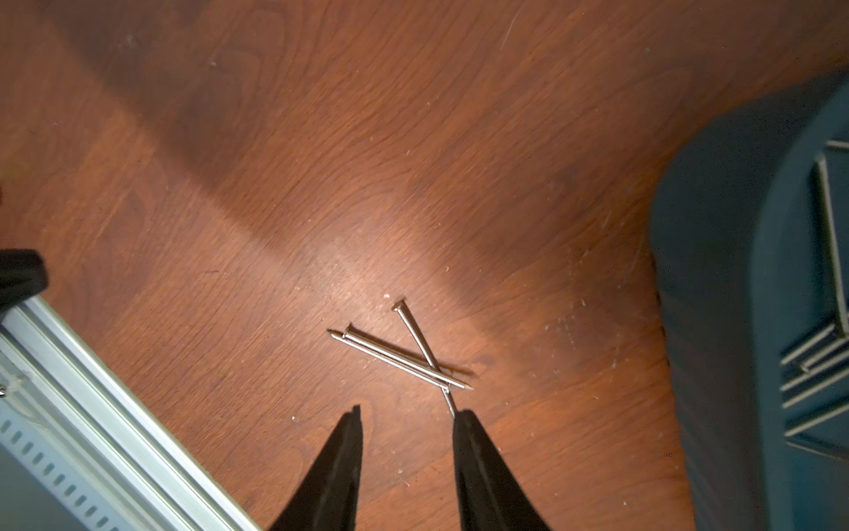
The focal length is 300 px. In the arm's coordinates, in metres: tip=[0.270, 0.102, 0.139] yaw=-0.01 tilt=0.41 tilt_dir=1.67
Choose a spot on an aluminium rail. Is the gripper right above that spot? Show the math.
Aluminium rail: pixel (91, 390)
Going straight down, the gripper lands at: (424, 328)
Error right in the picture ≈ -0.274 m
Error up in the picture ≈ -0.057 m
Picture right, in the arm's axes = (cos(yaw), sin(yaw)) = (cos(-0.01), sin(-0.01)) = (1.000, -0.010)
Picture up, in the arm's axes = (-sin(yaw), cos(yaw)) = (0.010, 1.000)
Move = error right × picture right + error up × picture up = -0.274 × (1.000, -0.010) + (-0.057) × (0.010, 1.000) = (-0.275, -0.054) m
Target = tip + move = (0.270, 0.102) + (-0.275, -0.054) = (-0.005, 0.048) m
Distance to move = √((-0.275)² + (-0.054)²) = 0.280 m
Lined up (within 0.02 m)? 0.280 ≥ 0.02, so no
